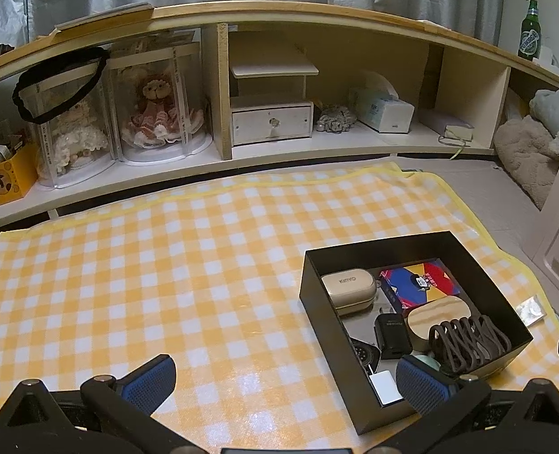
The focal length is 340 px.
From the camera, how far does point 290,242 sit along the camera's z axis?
436 millimetres

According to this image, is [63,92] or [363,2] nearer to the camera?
[63,92]

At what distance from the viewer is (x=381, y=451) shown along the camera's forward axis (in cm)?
5.5

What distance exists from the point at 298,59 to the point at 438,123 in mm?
437

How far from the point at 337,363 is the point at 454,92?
0.908 m

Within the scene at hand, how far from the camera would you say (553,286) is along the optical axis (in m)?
0.439

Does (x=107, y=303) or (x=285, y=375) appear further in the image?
(x=107, y=303)

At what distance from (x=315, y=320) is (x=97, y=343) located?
0.749 feet

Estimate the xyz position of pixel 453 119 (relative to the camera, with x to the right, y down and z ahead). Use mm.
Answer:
(475, -317, 809)

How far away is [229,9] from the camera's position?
43.6 centimetres

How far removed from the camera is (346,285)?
13.39 inches

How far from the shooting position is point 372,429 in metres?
0.240

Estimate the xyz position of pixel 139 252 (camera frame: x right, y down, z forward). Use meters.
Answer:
(-0.180, 0.028, 0.402)

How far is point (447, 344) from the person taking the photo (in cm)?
26.9

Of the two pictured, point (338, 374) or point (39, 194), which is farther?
point (39, 194)

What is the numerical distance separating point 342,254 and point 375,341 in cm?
10.0

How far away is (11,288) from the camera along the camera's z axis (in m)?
0.328

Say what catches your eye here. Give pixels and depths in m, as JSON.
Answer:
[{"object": "low wooden shelf", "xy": [332, 16], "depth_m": 0.488}, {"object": "tissue box", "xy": [383, 108], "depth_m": 0.718}, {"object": "yellow checked cloth", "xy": [152, 276], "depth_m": 0.377}]
